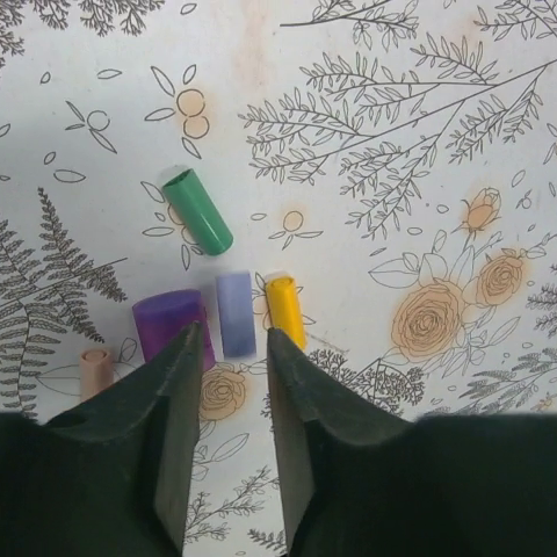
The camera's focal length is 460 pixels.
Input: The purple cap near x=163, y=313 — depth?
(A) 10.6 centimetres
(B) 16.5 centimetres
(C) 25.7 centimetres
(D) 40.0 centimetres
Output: B
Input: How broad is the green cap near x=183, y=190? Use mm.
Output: 12 millimetres
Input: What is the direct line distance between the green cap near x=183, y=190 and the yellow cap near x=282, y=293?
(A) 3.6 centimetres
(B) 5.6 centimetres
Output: B
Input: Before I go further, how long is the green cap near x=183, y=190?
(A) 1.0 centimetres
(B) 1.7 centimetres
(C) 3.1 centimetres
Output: C
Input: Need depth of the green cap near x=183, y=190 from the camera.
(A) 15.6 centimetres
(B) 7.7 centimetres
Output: A
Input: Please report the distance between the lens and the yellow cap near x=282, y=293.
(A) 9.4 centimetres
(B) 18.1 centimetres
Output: B
